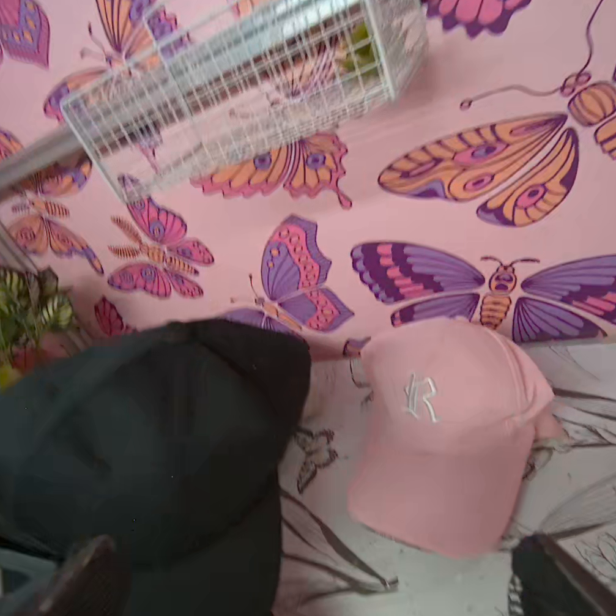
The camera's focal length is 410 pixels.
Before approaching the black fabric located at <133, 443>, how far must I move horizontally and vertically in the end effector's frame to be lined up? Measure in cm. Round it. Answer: The gripper should go 9 centimeters to the left and 6 centimeters down.
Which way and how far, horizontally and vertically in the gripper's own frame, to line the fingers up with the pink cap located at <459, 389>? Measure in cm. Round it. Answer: In the gripper's own frame, pointing the fingers straight at the pink cap located at <459, 389> calls for a shift of 13 centimeters to the right and 13 centimeters down.
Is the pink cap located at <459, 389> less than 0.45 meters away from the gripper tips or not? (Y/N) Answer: Y
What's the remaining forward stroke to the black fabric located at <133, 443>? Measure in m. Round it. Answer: About 0.10 meters along the axis.
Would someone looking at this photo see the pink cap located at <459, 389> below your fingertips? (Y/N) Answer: N.
